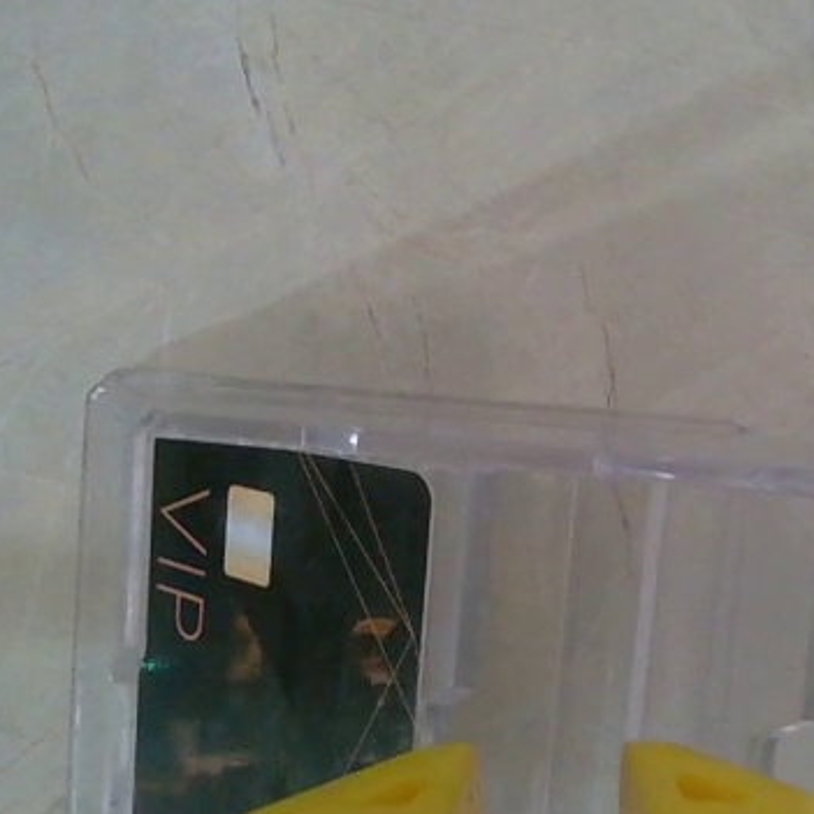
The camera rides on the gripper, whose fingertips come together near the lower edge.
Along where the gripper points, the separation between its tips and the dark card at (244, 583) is 2.8 cm.
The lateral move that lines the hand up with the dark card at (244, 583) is 3.8 cm left.
